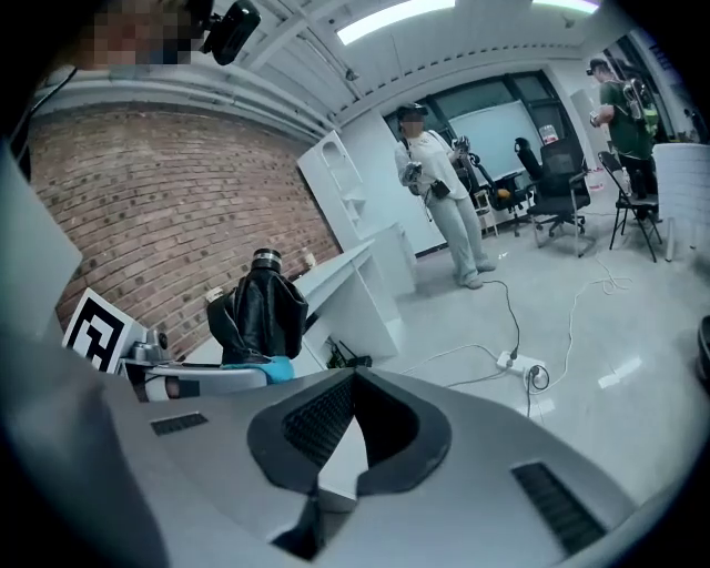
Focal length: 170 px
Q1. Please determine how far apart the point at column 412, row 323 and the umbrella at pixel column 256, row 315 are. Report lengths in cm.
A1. Approximately 128.0 cm.

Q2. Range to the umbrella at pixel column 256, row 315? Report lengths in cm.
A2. It's roughly 14.4 cm from the lens.

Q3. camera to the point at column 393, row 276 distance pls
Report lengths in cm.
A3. Around 172.1 cm.

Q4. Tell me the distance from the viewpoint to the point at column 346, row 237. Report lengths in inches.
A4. It's roughly 68.9 in from the lens.

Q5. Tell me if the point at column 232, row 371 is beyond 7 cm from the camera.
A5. yes

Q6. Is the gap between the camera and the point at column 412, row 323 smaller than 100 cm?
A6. no

